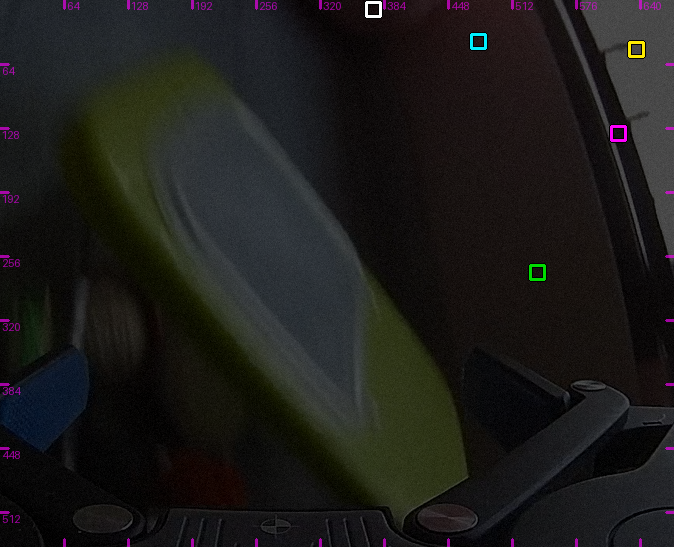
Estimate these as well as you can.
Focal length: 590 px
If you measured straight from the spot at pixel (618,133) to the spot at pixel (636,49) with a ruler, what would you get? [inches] The real-world distance between the spot at pixel (618,133) and the spot at pixel (636,49) is approximately 6.3 inches.
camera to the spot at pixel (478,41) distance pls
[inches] In this image, the depth of the spot at pixel (478,41) is roughly 33.1 inches.
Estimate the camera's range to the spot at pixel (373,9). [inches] By my estimate, the spot at pixel (373,9) is 31.6 inches from the camera.
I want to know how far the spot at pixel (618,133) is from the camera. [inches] The estimated depth of the spot at pixel (618,133) from the camera is 30.0 inches.
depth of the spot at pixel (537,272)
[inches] The camera sees the spot at pixel (537,272) at a depth of 29.5 inches.
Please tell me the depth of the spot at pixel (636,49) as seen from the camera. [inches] The camera's distance to the spot at pixel (636,49) comes out to 30.9 inches.
